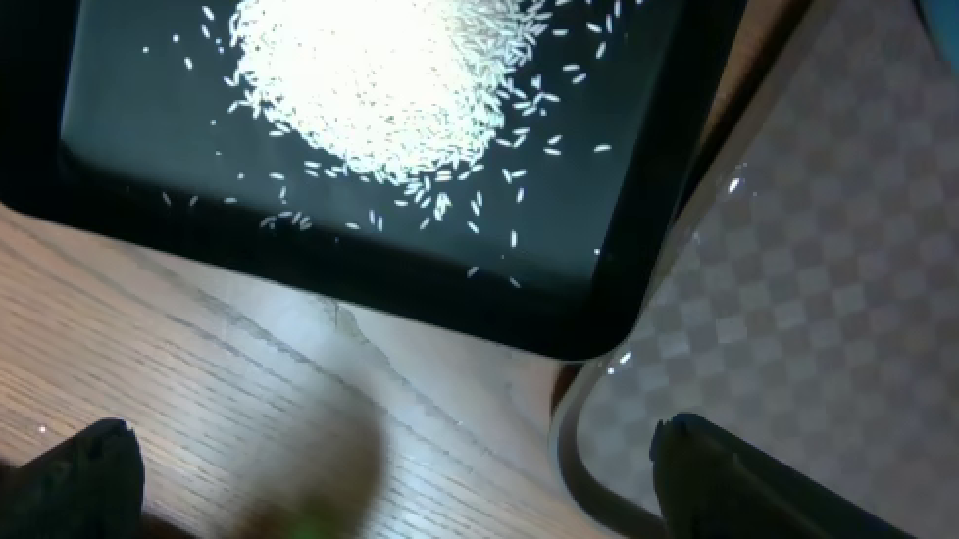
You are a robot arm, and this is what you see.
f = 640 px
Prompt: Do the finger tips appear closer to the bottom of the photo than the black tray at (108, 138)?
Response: yes

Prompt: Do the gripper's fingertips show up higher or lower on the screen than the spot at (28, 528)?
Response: higher

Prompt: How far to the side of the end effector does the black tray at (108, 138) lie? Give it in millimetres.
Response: left by 127 mm

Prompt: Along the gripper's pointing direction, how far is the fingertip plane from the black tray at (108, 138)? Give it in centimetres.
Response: 20.4 cm

